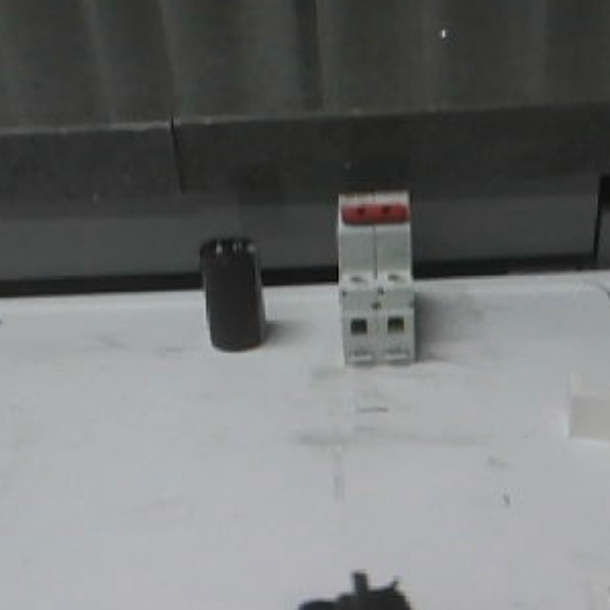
Measured side to side, is the breaker at pixel (374, 233) larger than 50 millimetres? -> No
What is the maximum extent of the breaker at pixel (374, 233)? -> 80 millimetres
What depth does the camera see the breaker at pixel (374, 233) at? -> 472 millimetres
